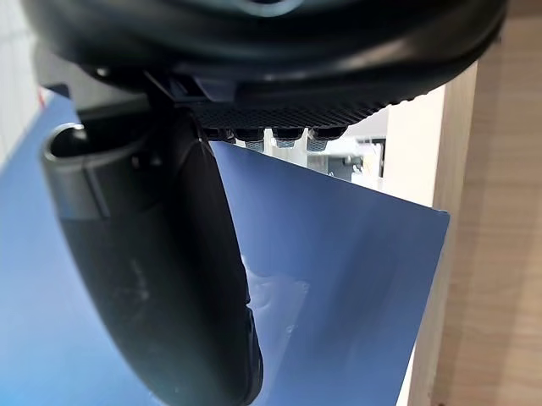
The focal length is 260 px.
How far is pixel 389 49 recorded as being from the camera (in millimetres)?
45

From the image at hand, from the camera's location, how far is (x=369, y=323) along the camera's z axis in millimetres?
142

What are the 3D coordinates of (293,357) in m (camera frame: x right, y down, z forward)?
(0.010, 0.083, 0.140)

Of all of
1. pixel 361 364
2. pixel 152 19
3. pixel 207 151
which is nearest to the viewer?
pixel 152 19

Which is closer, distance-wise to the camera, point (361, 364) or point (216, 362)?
point (216, 362)

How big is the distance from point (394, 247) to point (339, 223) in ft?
0.108

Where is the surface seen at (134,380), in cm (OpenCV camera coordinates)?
(-8.5, 10.4, 15.1)

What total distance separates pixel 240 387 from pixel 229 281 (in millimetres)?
38

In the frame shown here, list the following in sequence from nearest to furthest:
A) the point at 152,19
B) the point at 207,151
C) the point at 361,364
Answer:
the point at 152,19 < the point at 207,151 < the point at 361,364

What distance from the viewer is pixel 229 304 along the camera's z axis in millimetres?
72

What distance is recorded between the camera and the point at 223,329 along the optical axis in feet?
0.232

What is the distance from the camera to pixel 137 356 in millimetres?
65

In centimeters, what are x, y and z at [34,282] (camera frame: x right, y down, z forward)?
(-15.2, 4.8, 15.8)

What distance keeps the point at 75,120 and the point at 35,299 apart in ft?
0.374

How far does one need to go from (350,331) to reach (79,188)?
14.2 cm

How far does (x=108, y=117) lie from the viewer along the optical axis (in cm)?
4.9

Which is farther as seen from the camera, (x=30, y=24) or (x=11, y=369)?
(x=11, y=369)

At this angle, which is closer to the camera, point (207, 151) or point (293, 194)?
point (207, 151)

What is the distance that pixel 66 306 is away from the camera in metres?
0.155

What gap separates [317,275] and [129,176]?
4.54 inches

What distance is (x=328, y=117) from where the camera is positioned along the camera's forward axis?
2.83 inches

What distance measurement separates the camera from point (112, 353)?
15.0 cm

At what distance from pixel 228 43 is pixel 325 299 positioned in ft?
0.431
